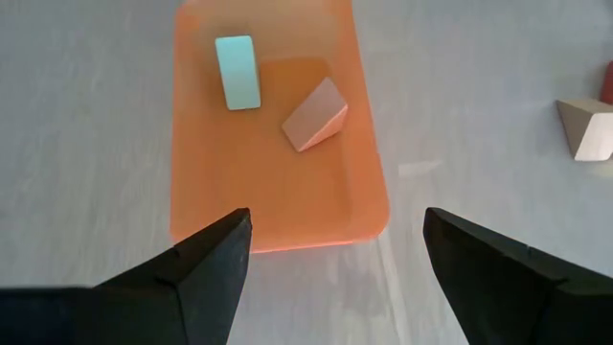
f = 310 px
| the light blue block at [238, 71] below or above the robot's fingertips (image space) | Above |
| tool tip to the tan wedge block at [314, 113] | 15 centimeters |
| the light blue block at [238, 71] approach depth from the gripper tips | 17 centimeters |
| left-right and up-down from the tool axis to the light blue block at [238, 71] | Left by 7 centimeters / up by 4 centimeters |
